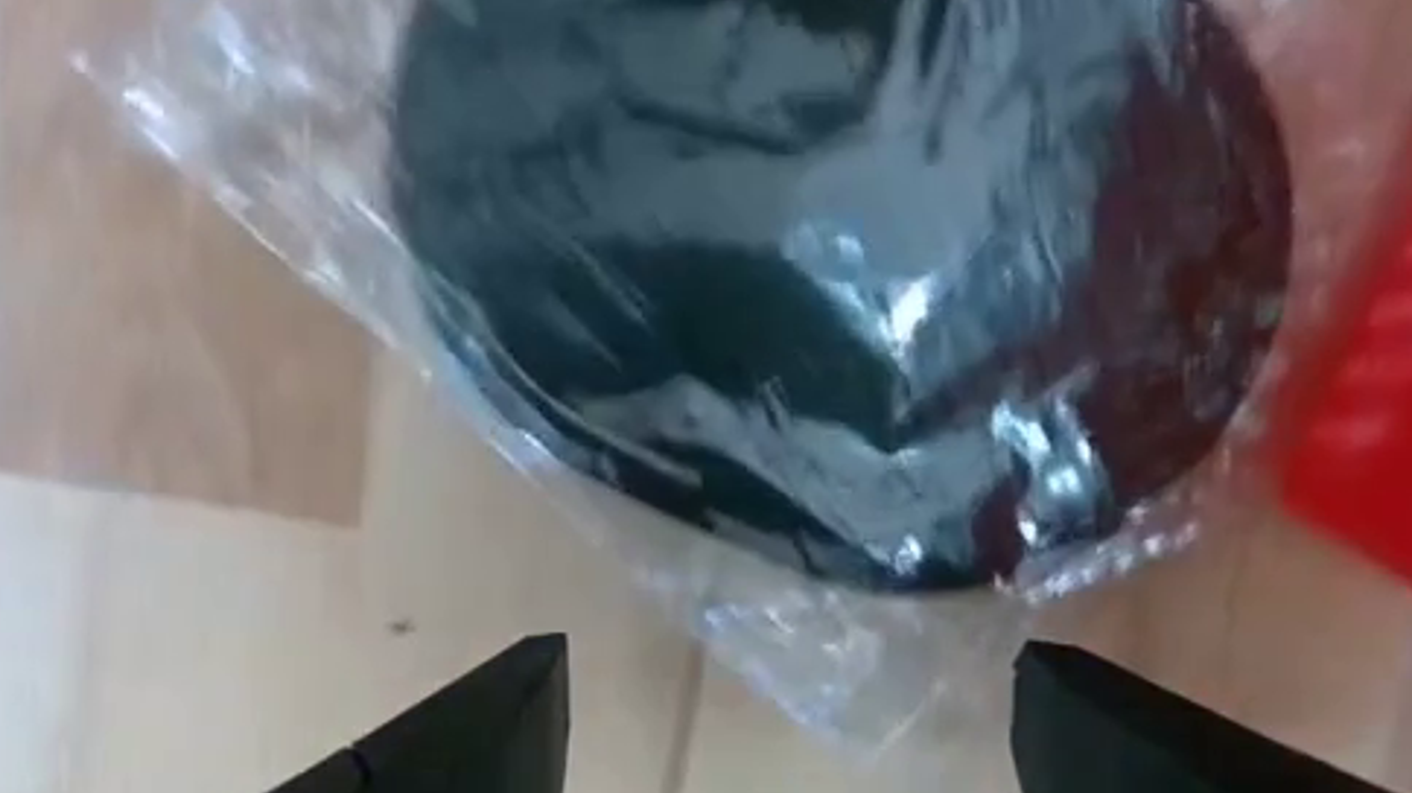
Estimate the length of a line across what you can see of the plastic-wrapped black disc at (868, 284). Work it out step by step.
Actual span: about 9.7 cm
Endpoints: (433, 284), (1285, 284)
Apparent span = 1285 - 433 = 852 px
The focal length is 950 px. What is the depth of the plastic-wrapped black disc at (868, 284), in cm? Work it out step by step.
Depth = focal length * actual span / apparent span = 950 * 9.7 / 852 = 10.8 cm
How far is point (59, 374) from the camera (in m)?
0.110
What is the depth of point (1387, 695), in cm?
11.7
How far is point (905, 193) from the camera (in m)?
0.102
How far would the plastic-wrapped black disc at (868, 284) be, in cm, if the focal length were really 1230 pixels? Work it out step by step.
Depth = focal length * actual span / apparent span = 1230 * 9.7 / 852 = 14.0 cm
